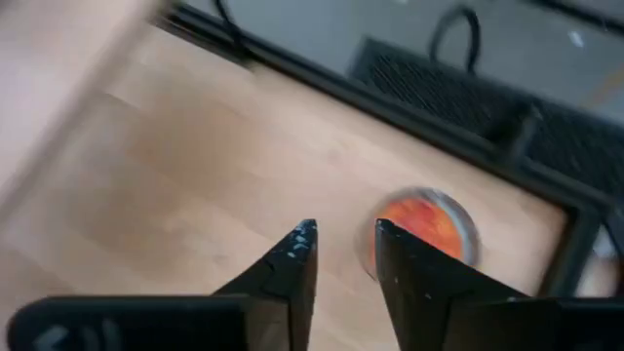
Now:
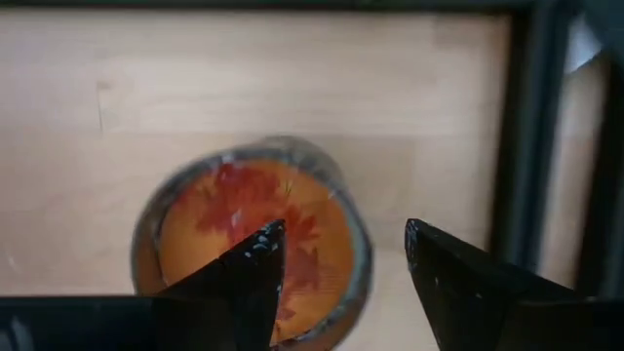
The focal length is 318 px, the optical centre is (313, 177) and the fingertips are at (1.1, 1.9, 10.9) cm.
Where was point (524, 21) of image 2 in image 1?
[572, 217]
